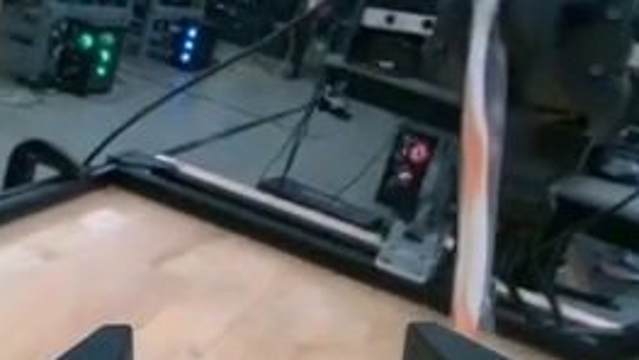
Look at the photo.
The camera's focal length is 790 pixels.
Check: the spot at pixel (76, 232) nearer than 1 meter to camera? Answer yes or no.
yes
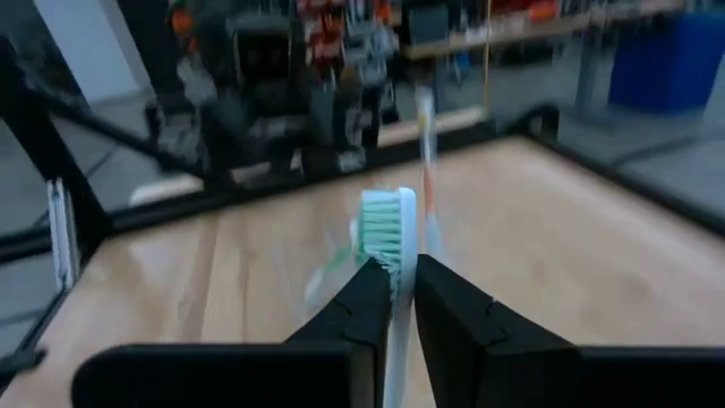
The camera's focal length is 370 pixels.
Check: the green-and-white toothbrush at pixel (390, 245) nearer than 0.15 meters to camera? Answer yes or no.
yes
